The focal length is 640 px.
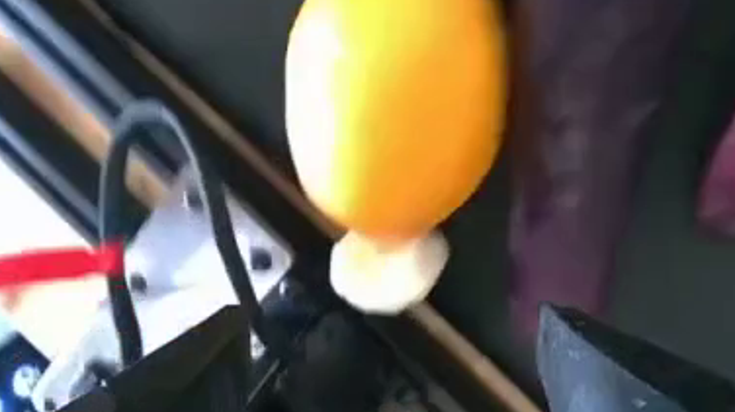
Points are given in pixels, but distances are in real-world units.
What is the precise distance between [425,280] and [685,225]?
78 mm

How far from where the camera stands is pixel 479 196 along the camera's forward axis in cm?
20.8

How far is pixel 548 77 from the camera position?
0.155 m

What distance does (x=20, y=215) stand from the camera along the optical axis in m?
0.267

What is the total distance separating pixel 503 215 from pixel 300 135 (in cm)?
8.1

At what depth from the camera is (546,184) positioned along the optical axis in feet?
0.557

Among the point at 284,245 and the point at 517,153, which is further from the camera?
the point at 284,245

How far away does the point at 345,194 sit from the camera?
0.522ft

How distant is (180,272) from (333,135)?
10.8 cm

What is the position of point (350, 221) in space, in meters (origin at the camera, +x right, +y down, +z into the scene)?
(-0.005, 0.004, 0.166)

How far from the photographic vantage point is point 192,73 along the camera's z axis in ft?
0.739

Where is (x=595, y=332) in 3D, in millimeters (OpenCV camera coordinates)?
(33, 18, 93)

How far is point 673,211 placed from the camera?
0.619 ft

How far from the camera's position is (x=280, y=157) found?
0.747 ft

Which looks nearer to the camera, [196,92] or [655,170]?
[655,170]

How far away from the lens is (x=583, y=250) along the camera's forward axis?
0.177 meters

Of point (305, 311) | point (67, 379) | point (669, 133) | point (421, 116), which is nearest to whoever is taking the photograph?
point (421, 116)

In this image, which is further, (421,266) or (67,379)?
(67,379)

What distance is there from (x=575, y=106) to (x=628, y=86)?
0.041 feet

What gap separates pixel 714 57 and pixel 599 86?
0.130 ft

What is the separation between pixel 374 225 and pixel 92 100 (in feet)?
0.405

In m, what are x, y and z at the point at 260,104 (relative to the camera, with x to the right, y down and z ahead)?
(-0.037, -0.036, 0.221)

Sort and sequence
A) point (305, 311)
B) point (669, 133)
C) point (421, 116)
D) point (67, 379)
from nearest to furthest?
point (421, 116) < point (669, 133) < point (305, 311) < point (67, 379)
